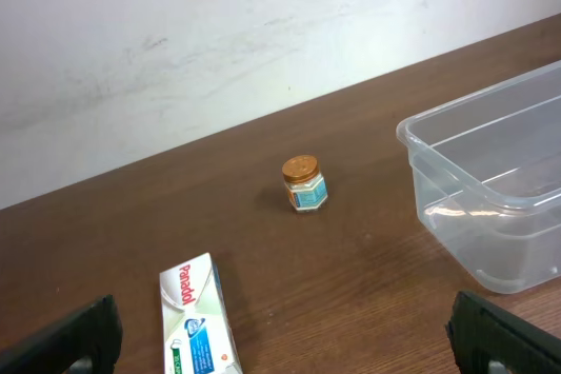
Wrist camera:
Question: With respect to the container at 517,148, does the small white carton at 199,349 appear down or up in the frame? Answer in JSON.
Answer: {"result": "down"}

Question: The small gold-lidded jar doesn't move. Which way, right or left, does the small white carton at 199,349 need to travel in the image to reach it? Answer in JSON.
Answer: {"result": "right"}

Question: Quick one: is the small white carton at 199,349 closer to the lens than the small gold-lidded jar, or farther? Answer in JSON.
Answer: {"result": "closer"}

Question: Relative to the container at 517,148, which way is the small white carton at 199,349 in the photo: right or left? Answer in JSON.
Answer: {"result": "left"}

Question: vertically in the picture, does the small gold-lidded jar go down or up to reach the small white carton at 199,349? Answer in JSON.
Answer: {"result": "down"}

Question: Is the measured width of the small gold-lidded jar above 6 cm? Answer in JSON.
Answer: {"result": false}

